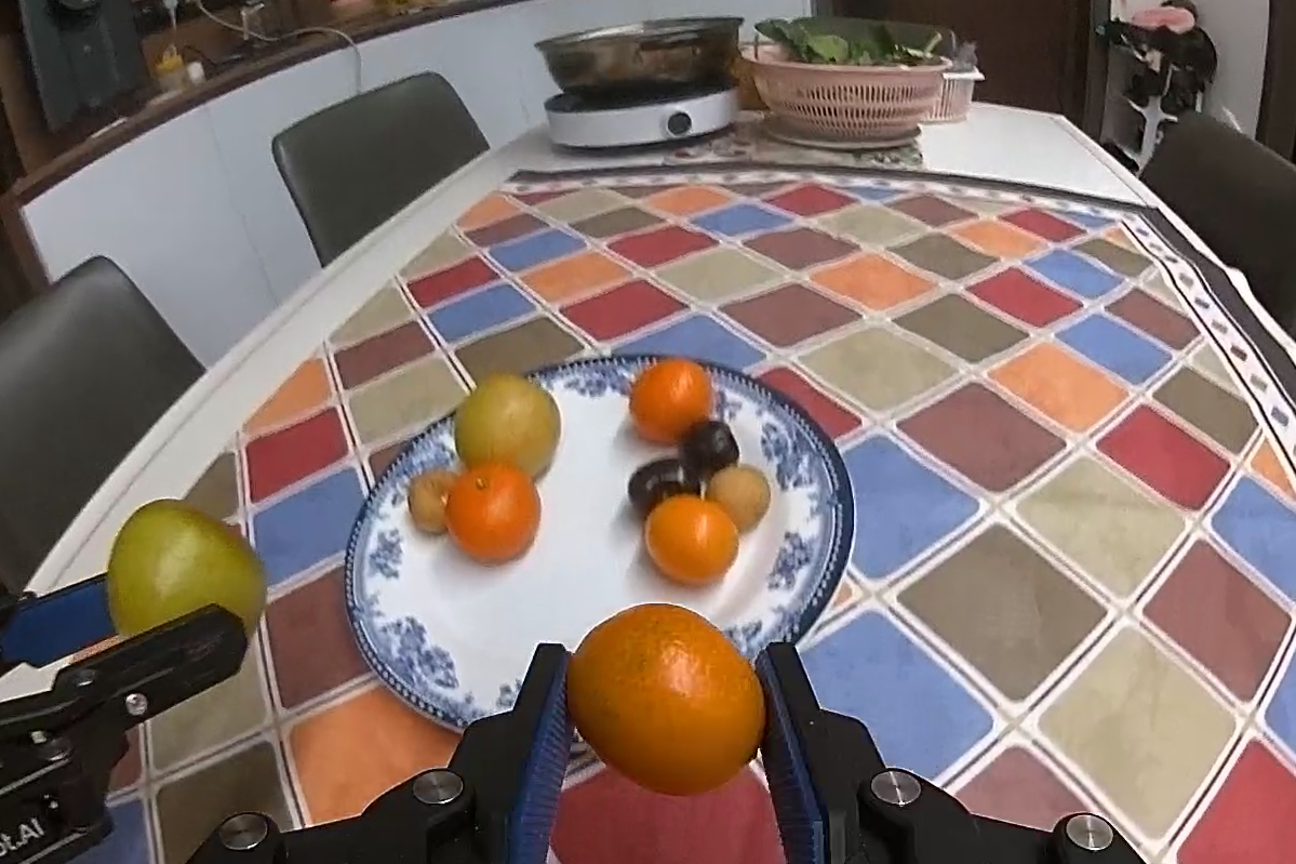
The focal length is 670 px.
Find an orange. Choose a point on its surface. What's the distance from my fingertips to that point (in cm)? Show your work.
Where the fingertips would meet: pixel (669, 667), depth ~ 12.9 cm
Orange: pixel (666, 696), depth ~ 9.9 cm
Ahead = object depth - fingertip depth = 9.9 - 12.9 = -3.0 cm
Right of the fingertips ~ -0.1 cm
Down from the fingertips ~ -0.4 cm
Straight-line distance = sqrt(ahead**2 + right**2 + down**2) = sqrt((-3.0)**2 + (-0.1)**2 + (-0.4)**2) = 3.0 cm
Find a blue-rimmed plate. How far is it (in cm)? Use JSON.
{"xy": [806, 561], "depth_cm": 24.0}
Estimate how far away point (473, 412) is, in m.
0.283
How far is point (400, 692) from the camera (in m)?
0.214
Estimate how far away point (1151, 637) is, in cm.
20.4
